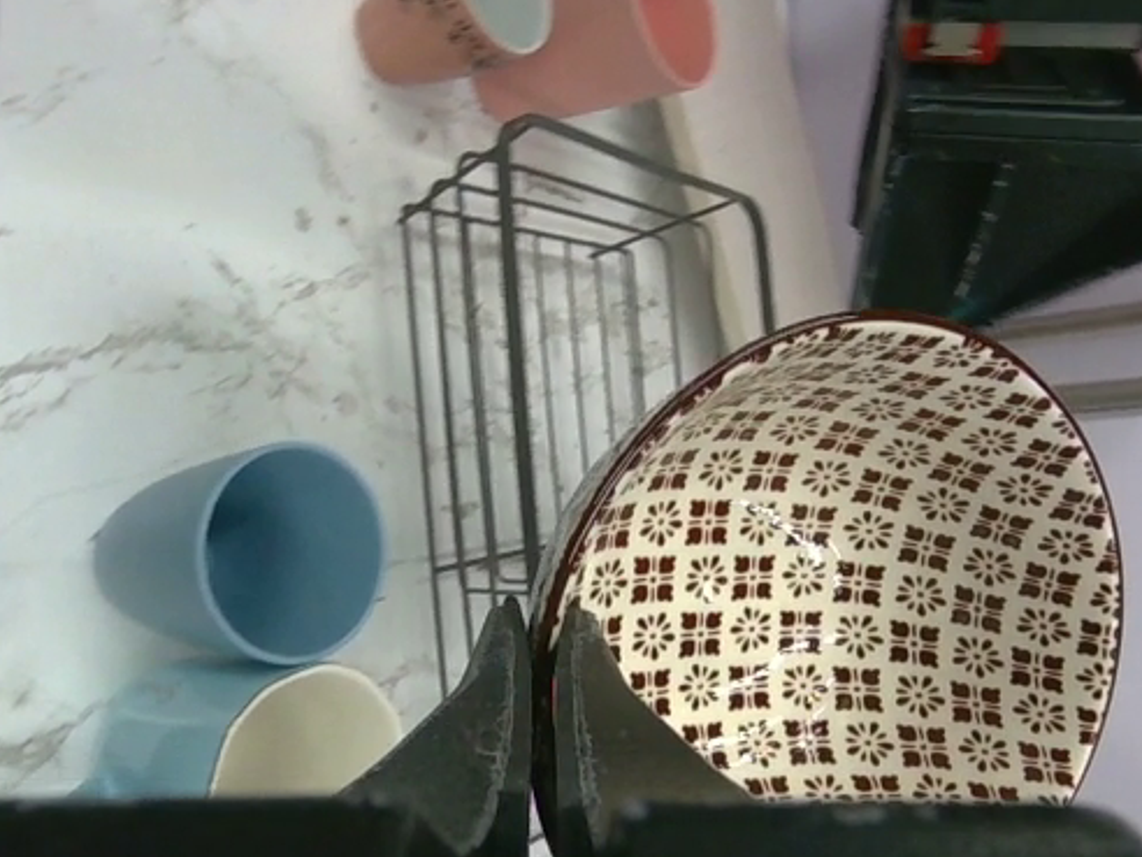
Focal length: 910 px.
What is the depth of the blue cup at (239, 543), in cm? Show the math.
True size: about 10.7 cm
Endpoints: (112, 516), (380, 573)
Size in the image = sqrt((380 - 112)^2 + (573 - 516)^2) = 274 px
Distance from the camera = focal length * true size / size in the image = 910 * 10.7 / 274 = 35.5 cm
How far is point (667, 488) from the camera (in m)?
0.183
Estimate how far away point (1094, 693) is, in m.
0.170
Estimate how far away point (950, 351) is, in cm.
15.2
